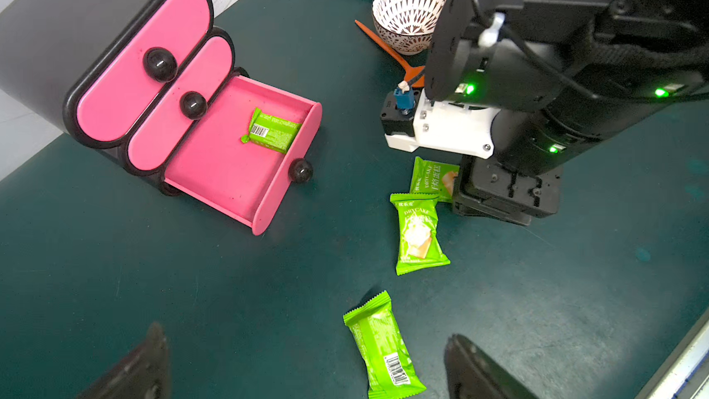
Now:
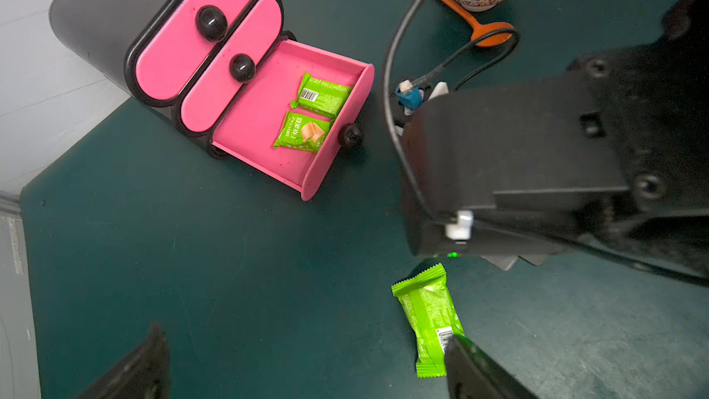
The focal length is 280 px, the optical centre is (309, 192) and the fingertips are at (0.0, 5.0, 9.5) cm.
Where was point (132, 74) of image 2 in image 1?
[73, 117]
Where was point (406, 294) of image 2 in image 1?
[356, 323]
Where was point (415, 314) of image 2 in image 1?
[365, 343]
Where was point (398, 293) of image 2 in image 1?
[349, 323]
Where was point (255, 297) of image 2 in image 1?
[207, 339]
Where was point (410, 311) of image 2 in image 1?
[360, 340]
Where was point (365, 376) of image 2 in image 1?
out of view
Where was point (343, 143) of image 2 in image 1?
[293, 178]
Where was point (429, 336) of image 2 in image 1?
[377, 364]
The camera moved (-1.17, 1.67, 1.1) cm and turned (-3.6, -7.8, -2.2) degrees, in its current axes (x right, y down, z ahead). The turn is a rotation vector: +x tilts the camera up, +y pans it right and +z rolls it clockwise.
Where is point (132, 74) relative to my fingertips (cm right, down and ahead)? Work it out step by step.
In image 1: (73, 117)
Lens distortion: small, but non-square pixels can throw off triangulation
Depth by eye ≈ 25.3 cm
Right of the camera ≈ -16.0 cm
Down from the camera ≈ -10.0 cm
Offset = (right, down, depth) - fingertips = (-16.0, -10.0, 25.3) - (0.0, 5.0, 9.5) = (-16.0, -15.0, 15.8) cm
Between the fingers? no
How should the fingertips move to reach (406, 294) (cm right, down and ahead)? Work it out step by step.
In image 1: (356, 323)
Lens distortion: small
Without the rotation = (356, 323) rotated by (3.6, 7.8, 2.2) degrees = (390, 308)
Shift in x = 390 - 406 = -16 px
Pixels from centre = 390 - 309 = 81 px
Depth = (focal length * move right - pixels from centre * move ahead) / shift = (280 * (-1.17) - 81 * 1.1) / (-16) = (-327.6 - 89.1) / (-16) = -416.7 / (-16) = 26.0 cm
Right of the camera ≈ 9.1 cm
Down from the camera ≈ 8.9 cm
Offset = (right, down, depth) - fingertips = (9.1, 8.9, 26.0) - (0.0, 5.0, 9.5) = (9.1, 3.9, 16.5) cm
Between the fingers? no
